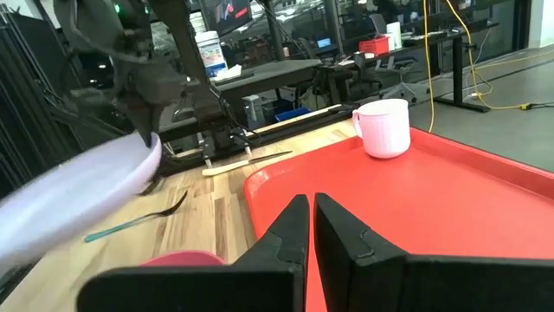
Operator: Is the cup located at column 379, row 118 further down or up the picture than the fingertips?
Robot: up
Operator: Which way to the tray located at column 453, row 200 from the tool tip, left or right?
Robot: right
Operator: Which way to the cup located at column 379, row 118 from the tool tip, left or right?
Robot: right
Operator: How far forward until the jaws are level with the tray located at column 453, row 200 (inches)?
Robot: 9.0
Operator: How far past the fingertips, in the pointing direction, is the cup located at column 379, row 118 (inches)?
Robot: 14.7
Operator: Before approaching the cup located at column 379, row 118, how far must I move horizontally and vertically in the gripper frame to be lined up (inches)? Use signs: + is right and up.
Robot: [6.0, -2.0]
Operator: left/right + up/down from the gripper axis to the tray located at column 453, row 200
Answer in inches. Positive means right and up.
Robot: [8.4, -5.0]
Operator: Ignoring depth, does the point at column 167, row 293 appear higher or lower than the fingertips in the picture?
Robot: lower
